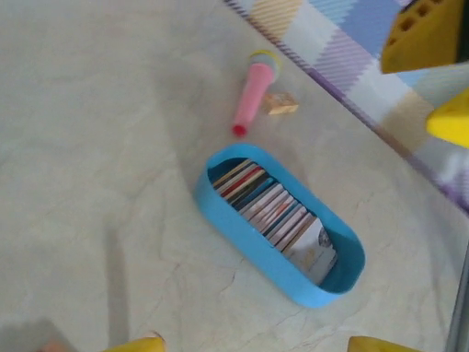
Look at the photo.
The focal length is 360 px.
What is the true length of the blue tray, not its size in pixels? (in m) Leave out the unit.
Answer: 0.190
